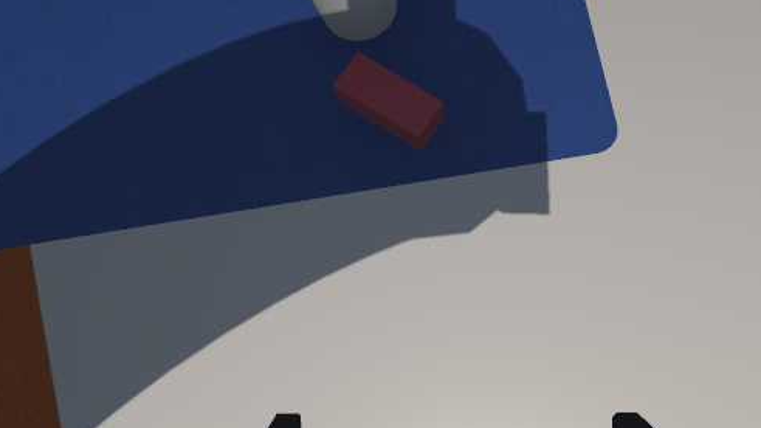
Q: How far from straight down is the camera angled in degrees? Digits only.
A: 16
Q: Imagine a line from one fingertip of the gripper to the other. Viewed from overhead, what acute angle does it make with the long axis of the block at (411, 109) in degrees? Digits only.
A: 34
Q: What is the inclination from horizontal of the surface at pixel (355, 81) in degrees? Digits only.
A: 0
